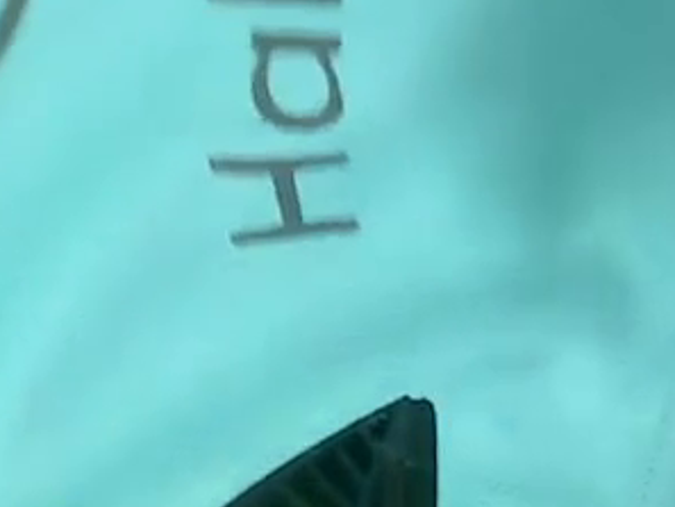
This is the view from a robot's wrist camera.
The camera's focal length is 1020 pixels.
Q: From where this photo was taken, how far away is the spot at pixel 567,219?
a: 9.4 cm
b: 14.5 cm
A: b
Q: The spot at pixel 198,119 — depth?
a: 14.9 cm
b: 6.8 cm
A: a
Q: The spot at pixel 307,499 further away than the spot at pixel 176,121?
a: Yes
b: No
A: b
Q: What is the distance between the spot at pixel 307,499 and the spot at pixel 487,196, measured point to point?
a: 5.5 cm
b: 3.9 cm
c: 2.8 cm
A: a
